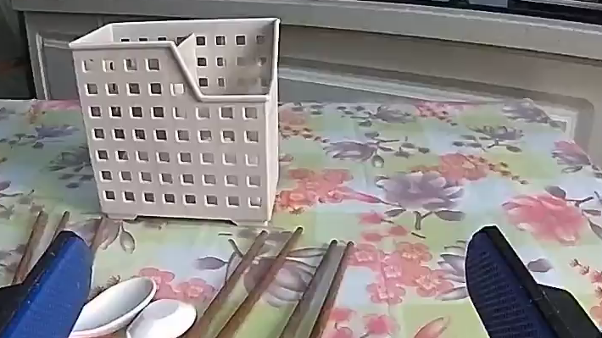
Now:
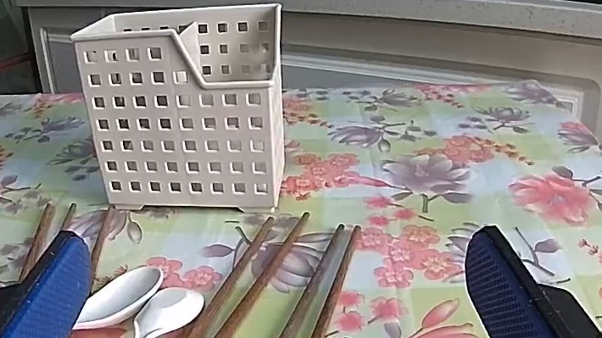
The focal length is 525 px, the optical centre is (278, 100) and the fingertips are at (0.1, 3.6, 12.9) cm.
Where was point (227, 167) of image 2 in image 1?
[221, 180]
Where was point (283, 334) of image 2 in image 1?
out of view
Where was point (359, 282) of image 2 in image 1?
[351, 298]
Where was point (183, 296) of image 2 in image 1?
[176, 308]
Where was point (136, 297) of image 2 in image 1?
[129, 308]
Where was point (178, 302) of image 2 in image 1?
[170, 314]
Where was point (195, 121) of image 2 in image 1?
[191, 133]
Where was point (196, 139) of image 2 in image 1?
[191, 151]
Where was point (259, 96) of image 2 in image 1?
[255, 110]
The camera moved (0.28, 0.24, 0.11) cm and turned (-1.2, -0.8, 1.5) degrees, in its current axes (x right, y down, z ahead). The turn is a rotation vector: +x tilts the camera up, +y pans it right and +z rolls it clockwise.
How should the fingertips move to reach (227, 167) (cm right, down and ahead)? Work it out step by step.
Same point in image 1: (221, 180)
Lens distortion: small
Without the rotation = (221, 180) rotated by (1.2, 0.8, -1.5) degrees = (231, 170)
Shift in x = 231 − 227 = 4 px, too small to triangulate
Estimated depth ≈ 39.0 cm
Right of the camera = (x − centre x) × depth / focal length = (227 − 278) × 39.0 / 525 = -3.8 cm
Down from the camera = (y − centre y) × depth / focal length = (167 − 100) × 39.0 / 525 = 5.0 cm
Offset = (right, down, depth) − fingertips = (-3.8, 5.0, 39.0) − (0.1, 3.6, 12.9) = (-3.9, 1.4, 26.1) cm
Would the fingertips close on that exact spot? no
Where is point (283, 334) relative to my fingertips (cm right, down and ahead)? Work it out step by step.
Same point in image 1: out of view, so can't triangulate
Estimated depth ≈ 27.5 cm
Right of the camera ≈ 0.3 cm
Down from the camera ≈ 13.2 cm
Offset = (right, down, depth) − fingertips = (0.3, 13.2, 27.5) − (0.1, 3.6, 12.9) = (0.2, 9.6, 14.6) cm
Would the fingertips close on that exact spot? no
